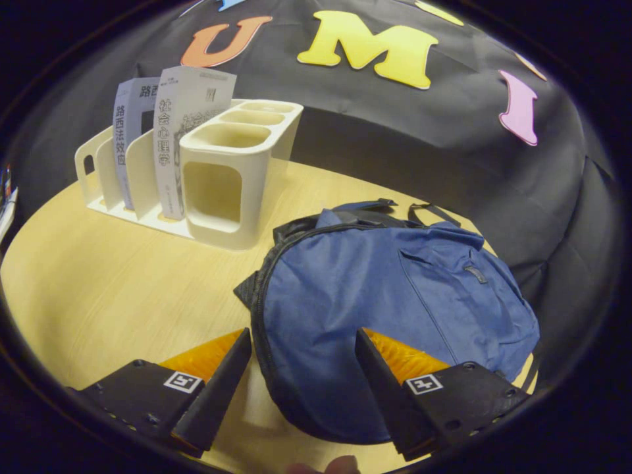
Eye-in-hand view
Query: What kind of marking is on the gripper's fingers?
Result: Black-and-white square markers
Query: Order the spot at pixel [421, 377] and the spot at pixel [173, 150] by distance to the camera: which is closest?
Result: the spot at pixel [421, 377]
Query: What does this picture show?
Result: A gripper reaches toward a blue backpack lying on a light wood table, next to a cream-coloured organizer holding two books, with colourful letters on a black cloth behind.
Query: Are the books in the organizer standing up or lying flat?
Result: Standing up
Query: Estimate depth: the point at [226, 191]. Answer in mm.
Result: about 258 millimetres
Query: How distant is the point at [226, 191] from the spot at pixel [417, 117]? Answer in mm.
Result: about 522 millimetres
